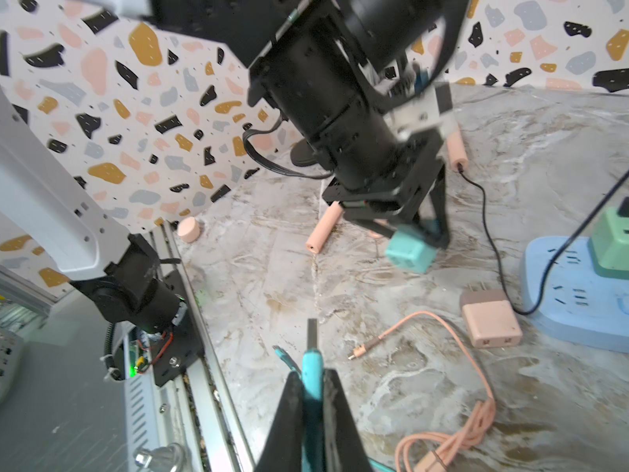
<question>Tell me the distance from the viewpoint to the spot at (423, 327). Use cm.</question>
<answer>29 cm</answer>
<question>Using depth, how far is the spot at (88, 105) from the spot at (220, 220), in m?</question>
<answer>0.31 m</answer>
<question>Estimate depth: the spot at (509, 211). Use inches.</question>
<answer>14 in</answer>
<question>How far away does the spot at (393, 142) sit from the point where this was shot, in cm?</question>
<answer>20 cm</answer>
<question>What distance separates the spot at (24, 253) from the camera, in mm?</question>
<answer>535 mm</answer>
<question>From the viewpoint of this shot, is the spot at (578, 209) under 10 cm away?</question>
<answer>no</answer>
